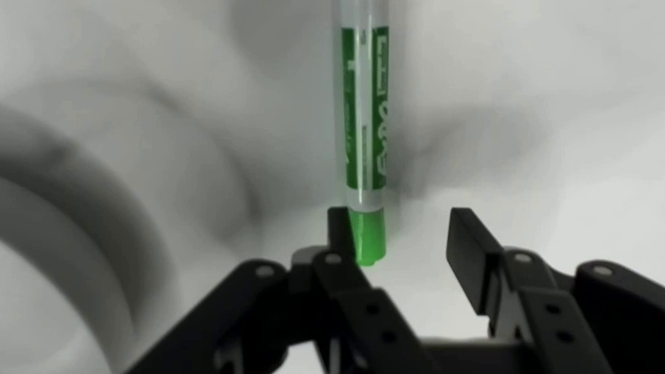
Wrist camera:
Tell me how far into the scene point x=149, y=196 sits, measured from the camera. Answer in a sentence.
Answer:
Point x=149, y=196 lies at roughly 20.6 centimeters from the camera.
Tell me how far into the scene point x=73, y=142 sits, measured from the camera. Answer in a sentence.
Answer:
Point x=73, y=142 lies at roughly 19.4 centimeters from the camera.
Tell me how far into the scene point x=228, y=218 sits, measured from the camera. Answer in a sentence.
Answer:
Point x=228, y=218 lies at roughly 21.2 centimeters from the camera.
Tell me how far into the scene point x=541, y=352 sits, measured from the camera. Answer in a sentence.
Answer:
Point x=541, y=352 lies at roughly 8.5 centimeters from the camera.
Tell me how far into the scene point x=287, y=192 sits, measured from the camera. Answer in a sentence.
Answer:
Point x=287, y=192 lies at roughly 20.9 centimeters from the camera.
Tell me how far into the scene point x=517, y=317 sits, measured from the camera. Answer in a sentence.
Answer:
Point x=517, y=317 lies at roughly 10.2 centimeters from the camera.
